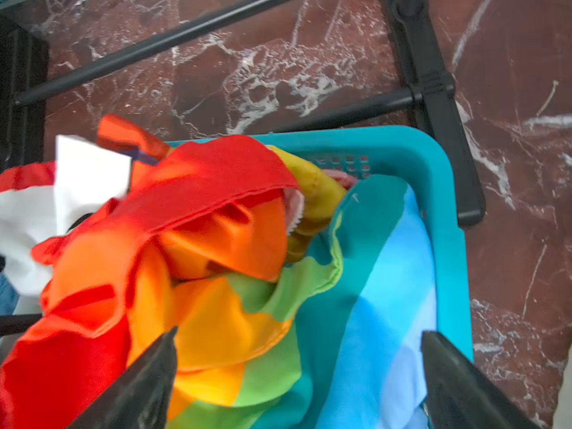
**Question:** If the hand keeps moving straight where it points, how far until the fingertips are level with the teal plastic slotted basket at (393, 149)?
**Answer:** 12.5 centimeters.

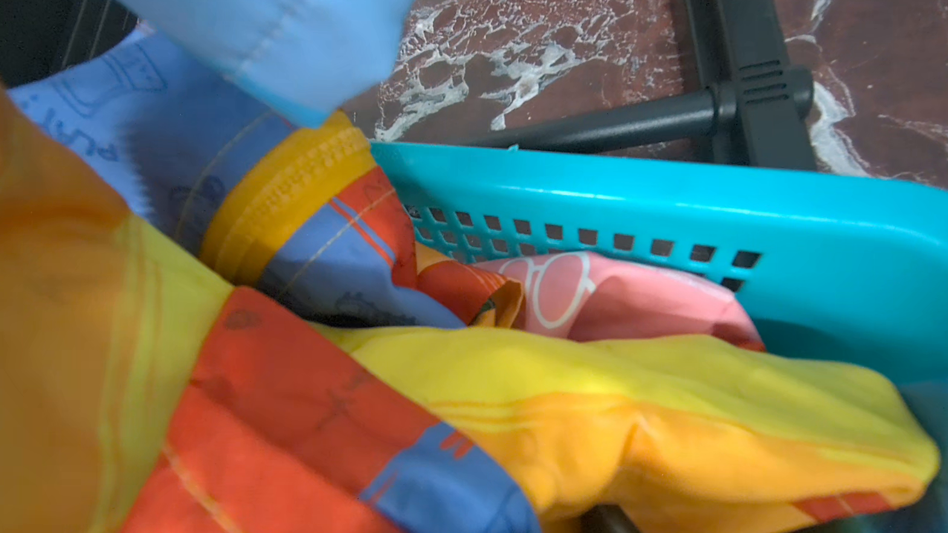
**Question:** If the hand keeps moving straight where it points, how far until the fingertips are level with the basket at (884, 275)?
**Answer:** 2.4 centimeters.

